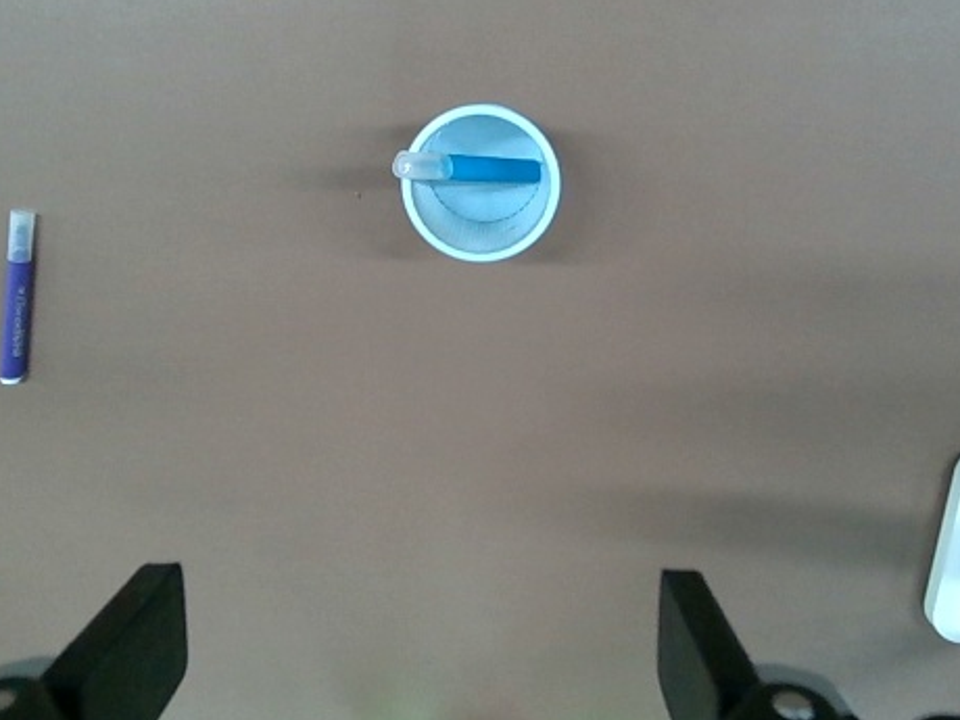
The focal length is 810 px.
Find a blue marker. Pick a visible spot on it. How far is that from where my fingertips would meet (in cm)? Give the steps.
Where the fingertips would meet: pixel (429, 589), depth ≈ 16.4 cm
Blue marker: pixel (21, 220), depth ≈ 56.9 cm
Ahead = object depth − fingertip depth = 56.9 − 16.4 = 40.5 cm
Right of the fingertips ≈ -31.6 cm
Down from the fingertips ≈ -11.3 cm
Straight-line distance = √(ahead² + right² + down²) = √(40.5² + (-31.6)² + (-11.3)²) = 52.6 cm
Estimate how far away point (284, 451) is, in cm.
61.6
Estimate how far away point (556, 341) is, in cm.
58.7
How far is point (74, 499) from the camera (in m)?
0.632
